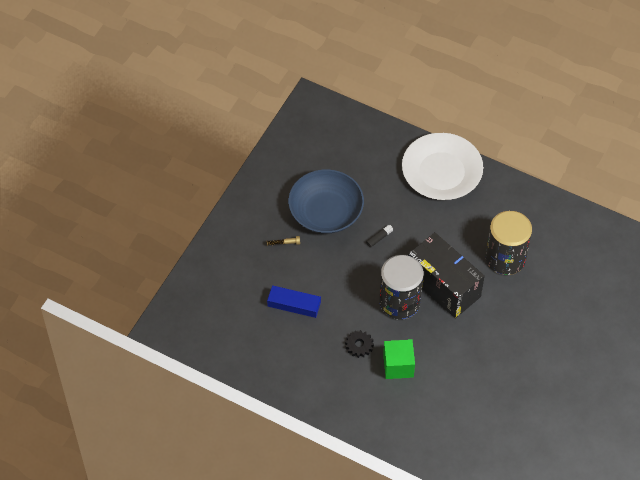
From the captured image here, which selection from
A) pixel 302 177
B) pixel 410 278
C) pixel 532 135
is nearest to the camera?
pixel 410 278

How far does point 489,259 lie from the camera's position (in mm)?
3099

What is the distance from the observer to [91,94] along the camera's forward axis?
14.609ft

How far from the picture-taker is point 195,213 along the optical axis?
4.26 metres

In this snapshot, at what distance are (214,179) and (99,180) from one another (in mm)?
290

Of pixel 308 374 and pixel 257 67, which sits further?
pixel 257 67

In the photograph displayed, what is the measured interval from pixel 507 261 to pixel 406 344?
250mm

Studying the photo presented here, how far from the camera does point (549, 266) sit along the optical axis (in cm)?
312.2

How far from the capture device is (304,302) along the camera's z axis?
3.05 metres

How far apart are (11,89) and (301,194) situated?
4.988 ft

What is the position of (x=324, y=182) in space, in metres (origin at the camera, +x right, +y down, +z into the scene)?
(0.008, -0.108, 3.201)

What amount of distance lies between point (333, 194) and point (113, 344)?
71.2 centimetres

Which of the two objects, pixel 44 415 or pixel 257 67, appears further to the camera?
pixel 257 67

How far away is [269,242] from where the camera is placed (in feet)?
10.28

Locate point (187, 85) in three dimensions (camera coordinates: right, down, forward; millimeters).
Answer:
(-347, -405, 4469)

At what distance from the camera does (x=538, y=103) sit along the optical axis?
4442 mm

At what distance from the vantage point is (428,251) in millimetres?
3048
